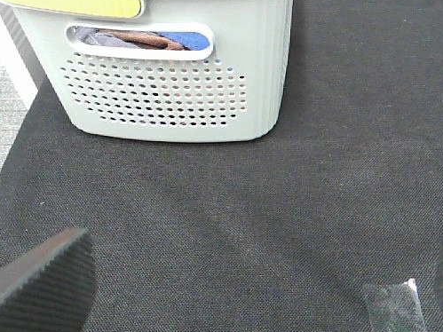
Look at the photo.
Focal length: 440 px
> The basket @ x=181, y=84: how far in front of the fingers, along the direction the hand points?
Approx. 11.6 inches
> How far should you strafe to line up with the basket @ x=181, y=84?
2.9 inches to the left
